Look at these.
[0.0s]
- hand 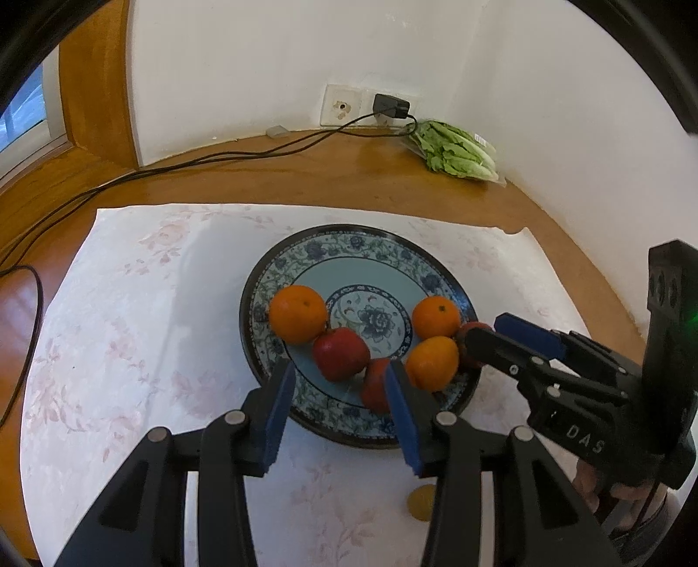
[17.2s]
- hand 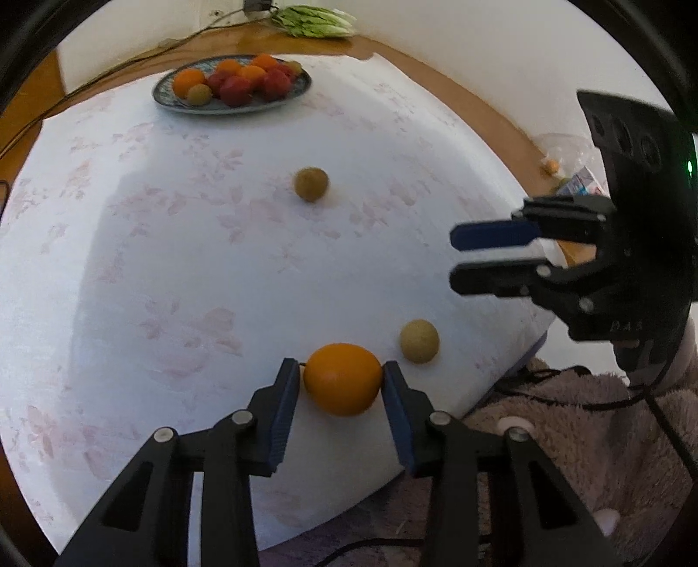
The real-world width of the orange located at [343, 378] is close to 3.4 cm.
